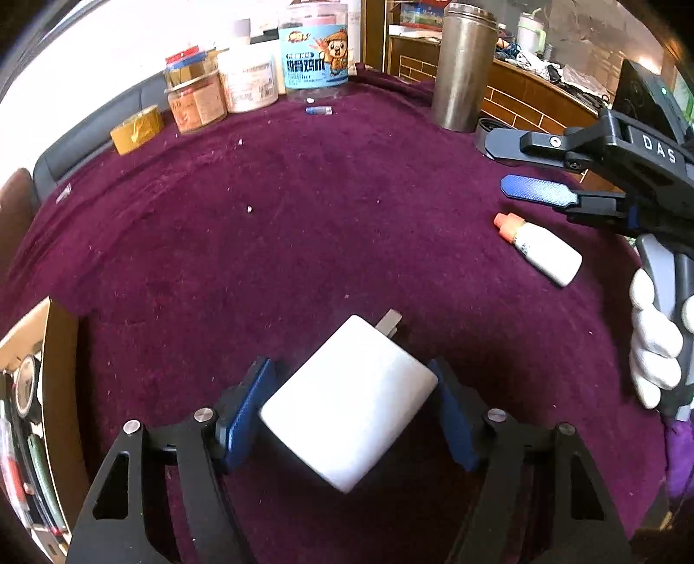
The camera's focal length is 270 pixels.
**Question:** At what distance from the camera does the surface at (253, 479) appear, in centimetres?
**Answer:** 9.3 centimetres.

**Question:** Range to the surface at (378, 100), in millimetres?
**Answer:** 303 millimetres.

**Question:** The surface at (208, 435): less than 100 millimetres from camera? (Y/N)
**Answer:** Y.

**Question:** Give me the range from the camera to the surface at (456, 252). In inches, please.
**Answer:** 6.4 inches.

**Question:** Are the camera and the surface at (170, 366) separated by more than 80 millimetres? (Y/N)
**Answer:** Y.

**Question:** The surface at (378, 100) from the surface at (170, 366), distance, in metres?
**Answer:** 0.387 metres.

